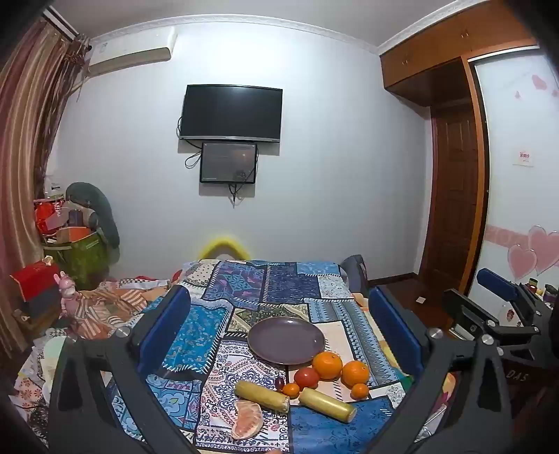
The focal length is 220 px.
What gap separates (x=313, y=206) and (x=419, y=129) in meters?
1.54

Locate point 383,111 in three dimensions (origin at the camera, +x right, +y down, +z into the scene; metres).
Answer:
(0.985, -1.081, 1.671)

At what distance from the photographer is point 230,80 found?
1.34 meters

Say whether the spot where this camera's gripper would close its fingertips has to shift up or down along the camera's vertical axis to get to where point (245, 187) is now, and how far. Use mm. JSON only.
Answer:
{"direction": "up", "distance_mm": 311}

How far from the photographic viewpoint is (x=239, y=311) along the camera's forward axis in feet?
2.01

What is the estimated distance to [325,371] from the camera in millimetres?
360

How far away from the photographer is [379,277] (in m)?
2.01

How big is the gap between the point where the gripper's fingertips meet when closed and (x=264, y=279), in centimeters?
72.1

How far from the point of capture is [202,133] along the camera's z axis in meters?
1.32

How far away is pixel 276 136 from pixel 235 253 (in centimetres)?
91.4

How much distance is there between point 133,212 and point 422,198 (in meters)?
2.73

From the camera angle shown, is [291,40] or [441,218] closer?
[291,40]

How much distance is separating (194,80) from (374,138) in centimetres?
159.1

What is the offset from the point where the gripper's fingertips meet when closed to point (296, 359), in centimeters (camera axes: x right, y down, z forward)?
(3.6, 27.3, 29.4)

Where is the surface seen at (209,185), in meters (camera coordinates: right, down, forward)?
(-0.511, -0.281, 1.474)

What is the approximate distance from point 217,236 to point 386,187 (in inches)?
60.94

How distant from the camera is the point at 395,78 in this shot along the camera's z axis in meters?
1.44

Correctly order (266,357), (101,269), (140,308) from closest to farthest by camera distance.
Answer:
(266,357), (140,308), (101,269)

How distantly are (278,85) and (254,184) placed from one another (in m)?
0.83

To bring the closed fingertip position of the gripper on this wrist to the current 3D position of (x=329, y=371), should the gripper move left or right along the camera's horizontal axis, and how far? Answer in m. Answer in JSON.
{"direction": "right", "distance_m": 0.101}

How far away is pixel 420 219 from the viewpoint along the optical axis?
2006mm

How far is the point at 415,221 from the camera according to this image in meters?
2.00

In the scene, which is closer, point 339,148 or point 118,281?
point 118,281

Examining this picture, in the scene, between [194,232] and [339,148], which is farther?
[339,148]

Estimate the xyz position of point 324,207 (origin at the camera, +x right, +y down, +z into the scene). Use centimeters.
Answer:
(35.1, -14.0, 170.5)

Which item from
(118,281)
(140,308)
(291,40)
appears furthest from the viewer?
(291,40)

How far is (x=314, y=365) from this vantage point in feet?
1.24
